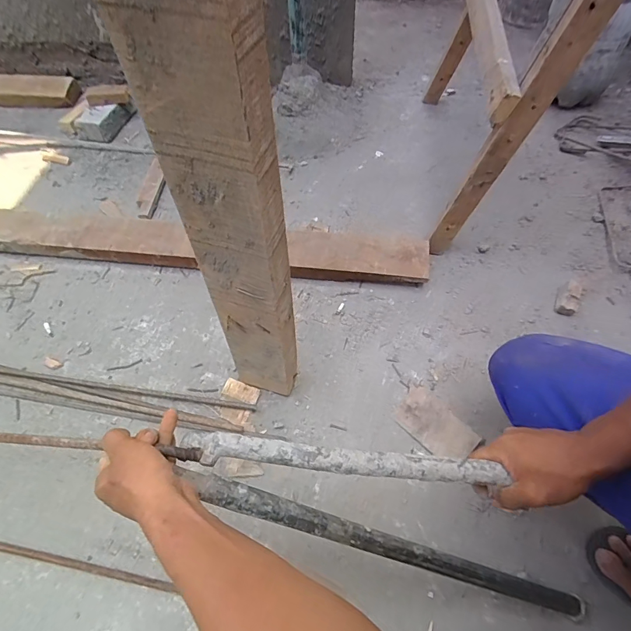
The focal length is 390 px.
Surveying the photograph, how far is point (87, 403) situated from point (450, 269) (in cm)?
84.1

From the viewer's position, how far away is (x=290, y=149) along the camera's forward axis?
115.5 cm

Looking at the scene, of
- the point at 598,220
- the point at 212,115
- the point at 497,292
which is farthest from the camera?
the point at 598,220

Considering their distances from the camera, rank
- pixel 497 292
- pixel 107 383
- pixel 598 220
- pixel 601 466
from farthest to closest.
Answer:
pixel 598 220 → pixel 497 292 → pixel 107 383 → pixel 601 466

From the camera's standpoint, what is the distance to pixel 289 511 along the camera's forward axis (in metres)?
0.447

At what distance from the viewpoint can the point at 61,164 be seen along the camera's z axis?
1.183 meters

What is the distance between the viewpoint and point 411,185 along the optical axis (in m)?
1.091

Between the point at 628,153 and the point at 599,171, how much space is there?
0.278ft

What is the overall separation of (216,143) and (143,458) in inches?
11.64

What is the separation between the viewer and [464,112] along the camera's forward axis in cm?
127.0

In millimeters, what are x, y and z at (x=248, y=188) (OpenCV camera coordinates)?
(-65, -124, 380)

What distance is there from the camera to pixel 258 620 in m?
0.247

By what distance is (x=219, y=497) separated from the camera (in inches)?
16.68

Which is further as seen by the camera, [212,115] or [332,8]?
[332,8]

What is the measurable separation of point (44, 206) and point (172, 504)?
3.553 feet

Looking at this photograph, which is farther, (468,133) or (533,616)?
(468,133)

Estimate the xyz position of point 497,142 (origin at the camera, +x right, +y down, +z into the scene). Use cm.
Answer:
(34.0, -32.3, 72.9)

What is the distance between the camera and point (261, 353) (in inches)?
25.99

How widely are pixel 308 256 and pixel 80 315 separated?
541mm

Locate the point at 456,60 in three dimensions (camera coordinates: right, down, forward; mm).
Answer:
(423, -762, 1170)

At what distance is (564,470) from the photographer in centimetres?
39.6

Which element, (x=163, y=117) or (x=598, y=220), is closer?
(x=163, y=117)

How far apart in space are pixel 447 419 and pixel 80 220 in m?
0.978
